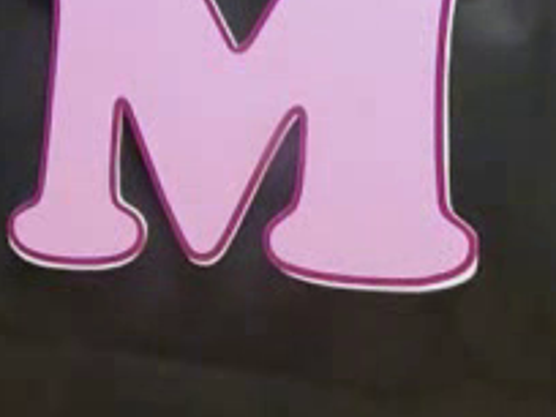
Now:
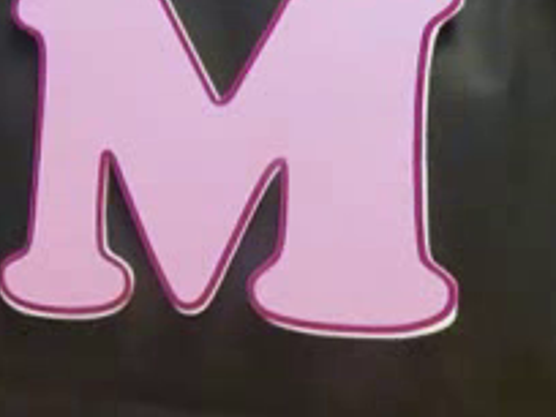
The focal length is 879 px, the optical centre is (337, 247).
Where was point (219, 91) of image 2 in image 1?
[237, 39]
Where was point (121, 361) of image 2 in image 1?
[133, 315]
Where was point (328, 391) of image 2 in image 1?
[344, 346]
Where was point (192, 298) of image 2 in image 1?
[206, 249]
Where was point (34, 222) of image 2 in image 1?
[45, 172]
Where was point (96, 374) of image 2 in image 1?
[108, 329]
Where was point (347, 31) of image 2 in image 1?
out of view
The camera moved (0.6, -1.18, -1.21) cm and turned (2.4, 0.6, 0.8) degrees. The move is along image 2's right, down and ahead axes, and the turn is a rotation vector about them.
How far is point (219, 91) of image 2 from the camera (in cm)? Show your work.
Match in image 1: (237, 39)
Lens distortion: too large to triangulate
Estimated depth ≈ 64.4 cm
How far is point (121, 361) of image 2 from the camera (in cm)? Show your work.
Match in image 1: (133, 315)
Lens distortion: too large to triangulate
Estimated depth ≈ 64.8 cm
